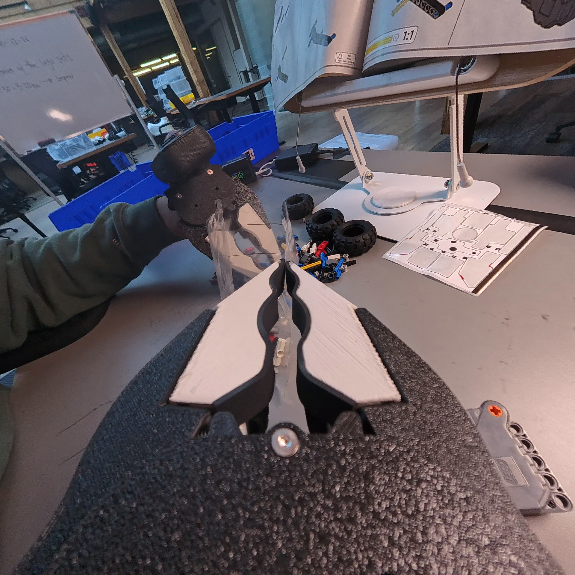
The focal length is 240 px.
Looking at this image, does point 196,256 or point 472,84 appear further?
point 196,256

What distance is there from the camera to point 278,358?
0.232 meters

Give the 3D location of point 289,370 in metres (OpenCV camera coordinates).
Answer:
(0.002, 0.078, 0.227)

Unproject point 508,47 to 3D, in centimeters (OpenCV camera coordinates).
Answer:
(14.8, -16.1, 16.2)

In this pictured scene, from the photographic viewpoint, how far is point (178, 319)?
0.324 meters

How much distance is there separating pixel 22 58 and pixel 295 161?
7.693 ft

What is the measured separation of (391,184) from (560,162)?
0.694 ft

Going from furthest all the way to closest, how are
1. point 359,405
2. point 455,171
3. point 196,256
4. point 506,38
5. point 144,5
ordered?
point 144,5 > point 196,256 > point 455,171 > point 506,38 > point 359,405

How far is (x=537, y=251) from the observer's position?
0.790 ft

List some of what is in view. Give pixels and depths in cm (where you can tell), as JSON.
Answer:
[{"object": "stand", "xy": [429, 190], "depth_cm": 36.1}, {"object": "grey beam", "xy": [522, 460], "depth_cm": 12.6}, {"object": "clear plastic bag", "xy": [246, 242]}]

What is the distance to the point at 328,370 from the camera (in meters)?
0.072

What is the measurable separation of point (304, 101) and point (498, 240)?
27.9 centimetres

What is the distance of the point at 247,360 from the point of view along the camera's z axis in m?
0.075

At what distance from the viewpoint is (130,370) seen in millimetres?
284

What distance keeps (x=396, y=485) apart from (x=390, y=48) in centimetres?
29.2

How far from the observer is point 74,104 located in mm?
1832

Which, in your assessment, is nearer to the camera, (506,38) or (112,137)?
(506,38)

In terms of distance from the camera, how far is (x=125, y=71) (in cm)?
491.5
